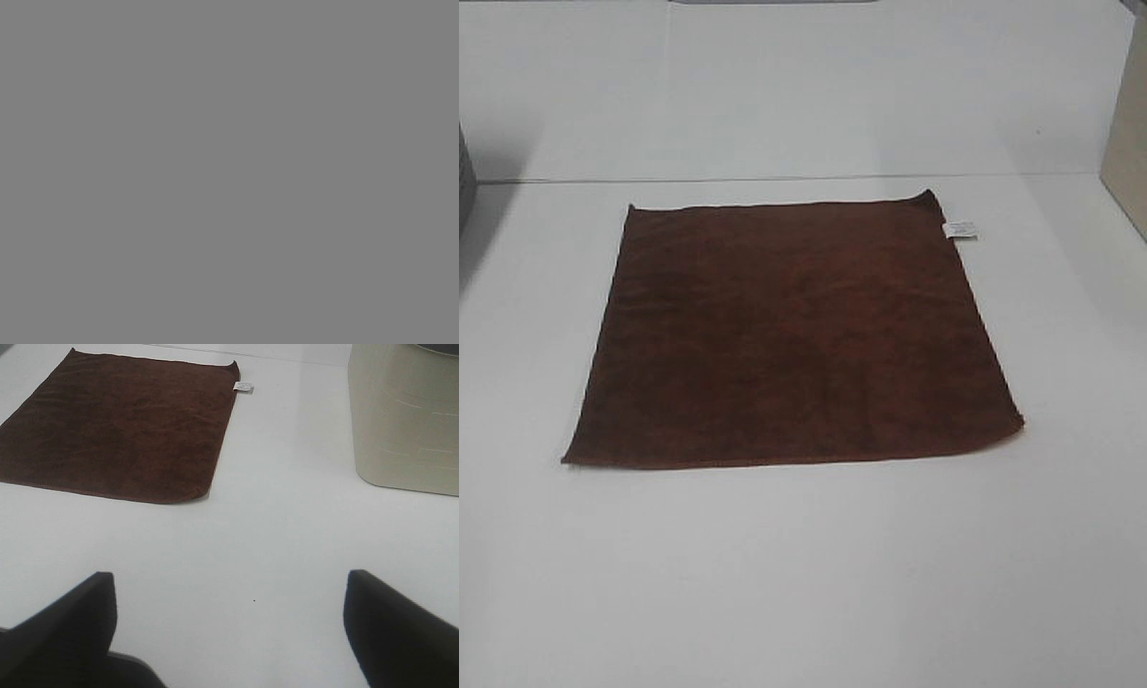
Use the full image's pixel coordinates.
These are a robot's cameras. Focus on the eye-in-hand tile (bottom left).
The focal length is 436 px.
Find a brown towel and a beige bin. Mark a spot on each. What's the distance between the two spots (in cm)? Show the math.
Brown towel: at (118, 426), depth ≈ 44.8 cm
Beige bin: at (405, 423), depth ≈ 33.4 cm
Gap in the image plane ≈ 24.8 cm
Depth gap = 44.8 − 33.4 = 11.4 cm
Distance = √(gap in the image plane² + depth gap²) = √(24.8² + 11.4²) = 27.3 cm
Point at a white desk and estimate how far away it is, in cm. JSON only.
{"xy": [287, 524], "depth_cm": 36.3}
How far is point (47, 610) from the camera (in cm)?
9.2
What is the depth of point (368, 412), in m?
0.38
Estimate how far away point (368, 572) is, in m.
0.33
